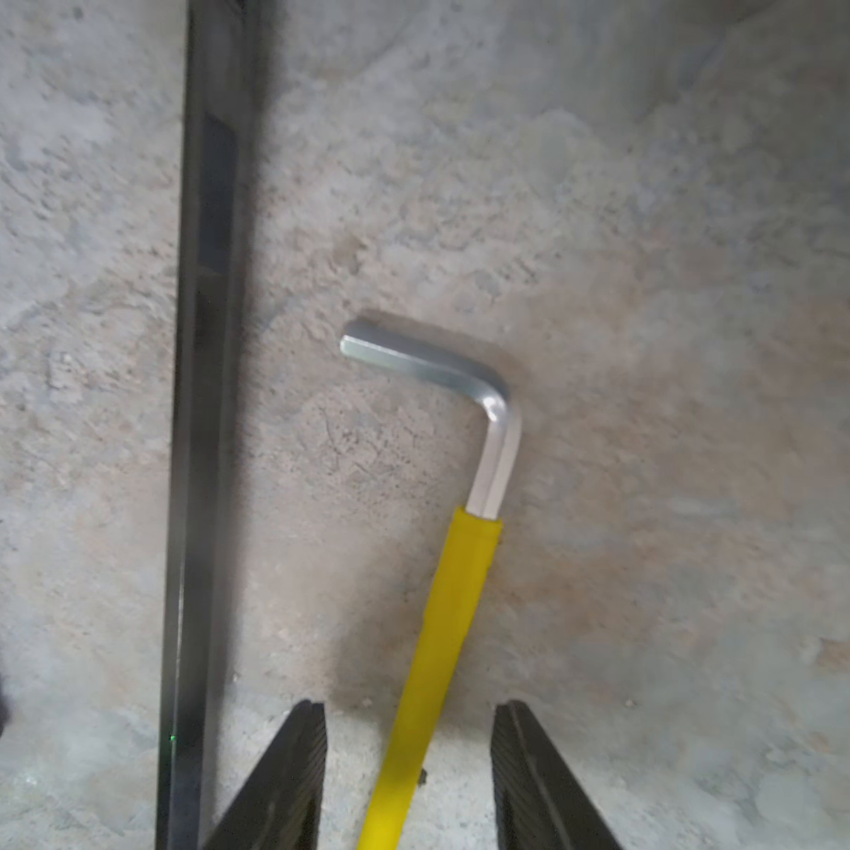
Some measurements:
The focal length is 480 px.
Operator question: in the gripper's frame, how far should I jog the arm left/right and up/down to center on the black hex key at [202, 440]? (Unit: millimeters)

left: 41; up: 47

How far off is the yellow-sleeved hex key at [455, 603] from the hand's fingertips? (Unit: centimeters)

2.3

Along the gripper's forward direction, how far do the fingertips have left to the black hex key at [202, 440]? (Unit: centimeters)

1.9

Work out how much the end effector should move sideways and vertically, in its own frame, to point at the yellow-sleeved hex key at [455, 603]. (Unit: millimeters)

right: 8; up: 21

